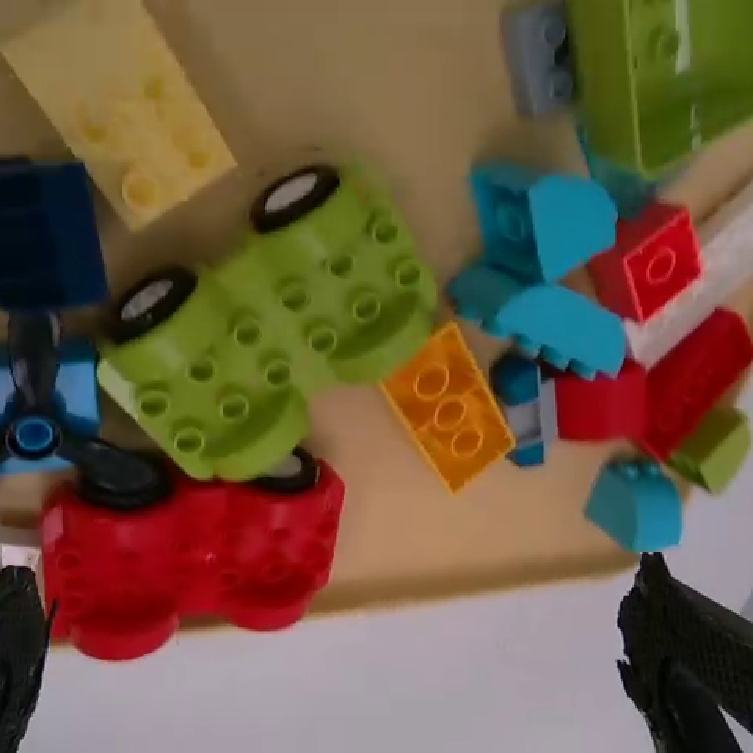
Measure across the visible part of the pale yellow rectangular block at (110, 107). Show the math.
Real size ≈ 3.2 cm
Endpoints: (63, 139), (178, 63)
Size in pixels = √((178 − 63)² + (139 − 63)²) = 138 px
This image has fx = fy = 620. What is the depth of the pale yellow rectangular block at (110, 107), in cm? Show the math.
Distance = focal length × real size ÷ size in pixels = 620 × 3.2 ÷ 138 = 14.4 cm
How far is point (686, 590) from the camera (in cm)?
8.2
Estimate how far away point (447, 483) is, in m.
0.23
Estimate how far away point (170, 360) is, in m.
0.16
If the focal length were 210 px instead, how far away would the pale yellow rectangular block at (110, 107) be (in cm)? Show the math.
Distance = focal length × real size ÷ size in pixels = 210 × 3.2 ÷ 138 = 4.9 cm
